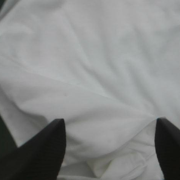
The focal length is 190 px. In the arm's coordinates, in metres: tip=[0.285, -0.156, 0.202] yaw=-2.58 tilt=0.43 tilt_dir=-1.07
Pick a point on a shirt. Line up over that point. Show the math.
Shirt: at (115, 69)
Spot straight below the gripper: (109, 114)
Offset right in the picture ≈ 0.009 m
Offset up in the picture ≈ 0.056 m
Picture right, in the arm's axes = (cos(yaw), sin(yaw)) = (cos(-2.58), sin(-2.58)) = (-0.846, -0.533)
Picture up, in the arm's axes = (-sin(yaw), cos(yaw)) = (0.533, -0.846)
Move = offset right · picture right + offset up · picture up = 0.009 · (-0.846, -0.533) + 0.056 · (0.533, -0.846) = (0.022, -0.052) m
Target = tip + move = (0.285, -0.156) + (0.022, -0.052) = (0.307, -0.208) m
Distance to move = √(0.022² + (-0.052)²) = 0.056 m
Lined up to begin with (within 0.02 m)? 0.056 ≥ 0.02, so no
